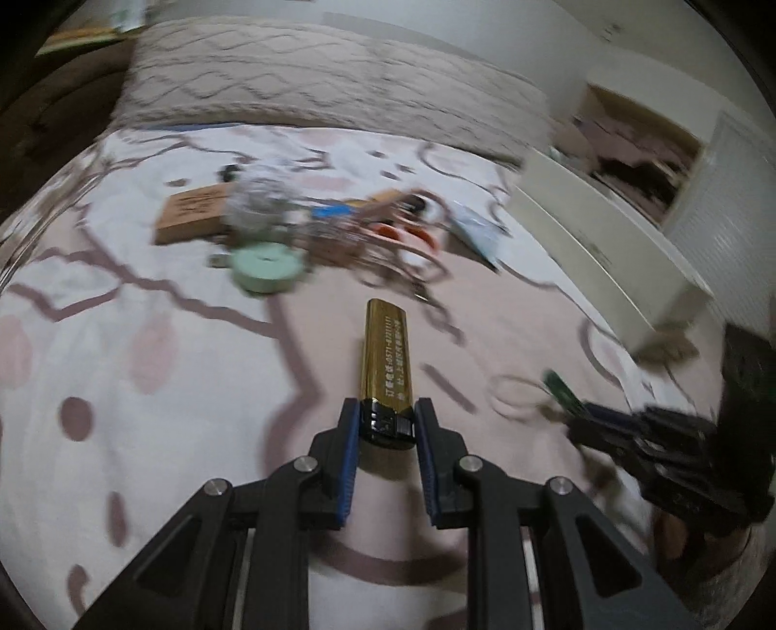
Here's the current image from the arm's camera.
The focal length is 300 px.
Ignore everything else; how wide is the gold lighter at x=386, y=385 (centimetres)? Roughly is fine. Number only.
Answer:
2
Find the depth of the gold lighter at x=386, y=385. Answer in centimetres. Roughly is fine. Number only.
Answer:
12
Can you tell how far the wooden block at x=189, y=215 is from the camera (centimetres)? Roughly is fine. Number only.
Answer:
18
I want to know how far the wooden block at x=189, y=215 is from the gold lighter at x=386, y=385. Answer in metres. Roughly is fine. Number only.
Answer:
0.20
